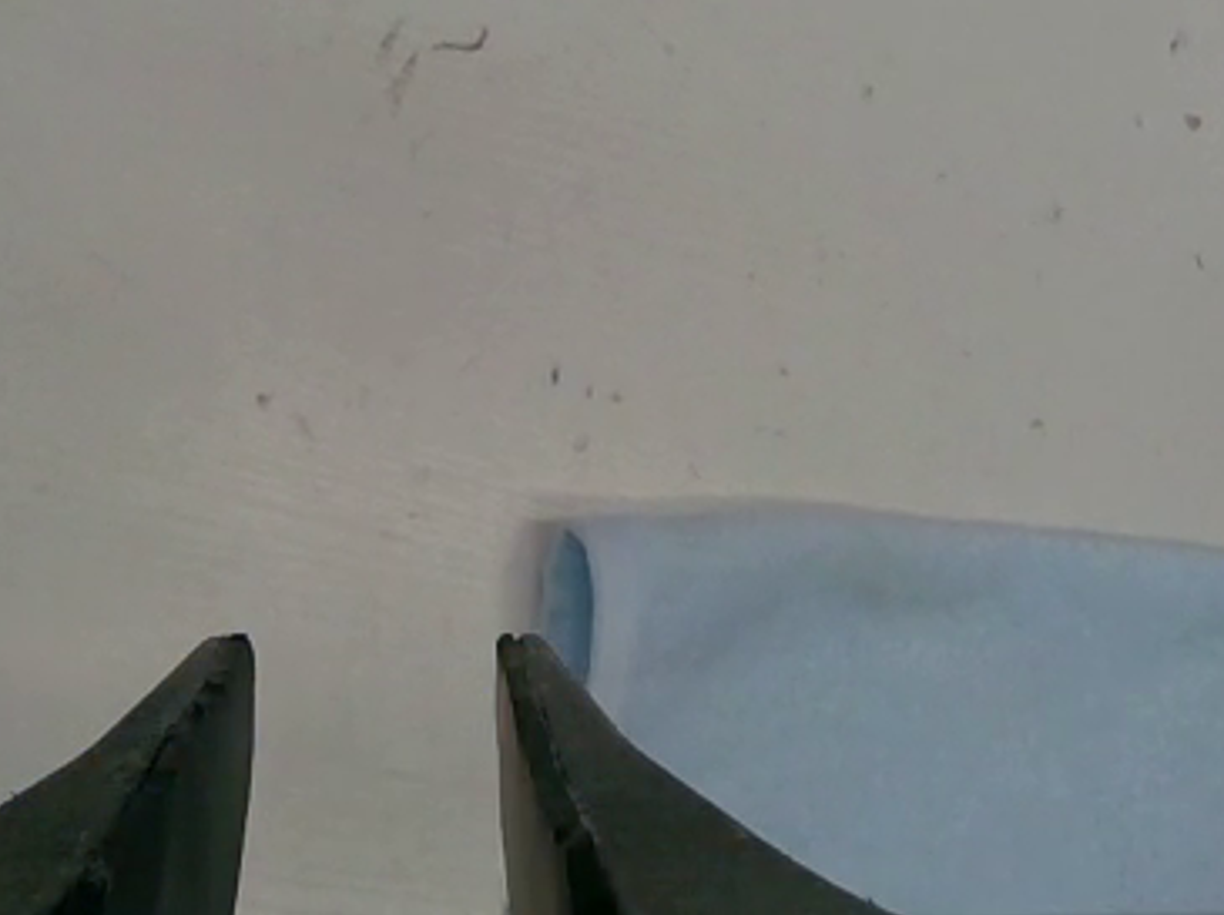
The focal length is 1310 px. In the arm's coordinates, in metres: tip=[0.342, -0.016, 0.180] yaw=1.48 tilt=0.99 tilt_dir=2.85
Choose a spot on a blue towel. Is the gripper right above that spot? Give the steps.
Blue towel: at (1088, 725)
Where the gripper would land: (192, 617)
Error right in the image: about 0.267 m
Error up in the image: about -0.033 m
Image right, in the arm's axes = (cos(yaw), sin(yaw)) = (cos(1.48), sin(1.48)) = (0.091, 0.996)
Image up, in the arm's axes = (-sin(yaw), cos(yaw)) = (-0.996, 0.091)
Move = error right * image right + error up * image up = 0.267 * (0.091, 0.996) + (-0.033) * (-0.996, 0.091) = (0.057, 0.263) m
New position = tip + move = (0.342, -0.016) + (0.057, 0.263) = (0.399, 0.247) m
Length of the move = sqrt(0.057^2 + 0.263^2) = 0.269 m
Lined up (within 0.02 m)? 0.269 >= 0.02, so no
